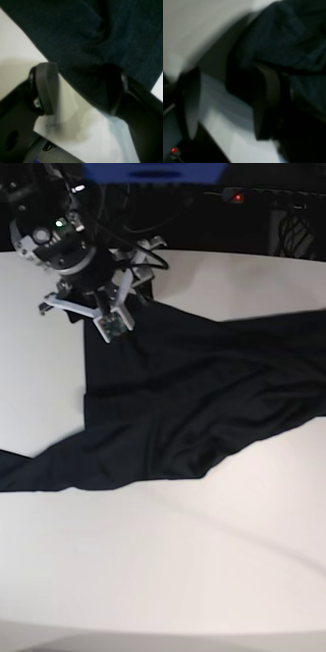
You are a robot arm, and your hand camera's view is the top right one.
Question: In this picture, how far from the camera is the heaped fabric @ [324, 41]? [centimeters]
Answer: Along the camera's viewing axis, the heaped fabric @ [324, 41] is 16.0cm out.

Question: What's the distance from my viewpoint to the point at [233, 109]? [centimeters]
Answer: From the viewpoint of this photo, the point at [233, 109] is 14.3cm away.

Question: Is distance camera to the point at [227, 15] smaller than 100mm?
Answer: No.

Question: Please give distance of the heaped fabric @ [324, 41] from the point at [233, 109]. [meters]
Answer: The 3D distance between the heaped fabric @ [324, 41] and the point at [233, 109] comes to 0.099m.

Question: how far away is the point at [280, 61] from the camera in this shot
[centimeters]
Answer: Relative to the camera, the point at [280, 61] sits at a depth of 15.3cm.

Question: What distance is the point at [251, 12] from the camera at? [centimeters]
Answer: Measured from the camera, the point at [251, 12] is 15.3cm away.

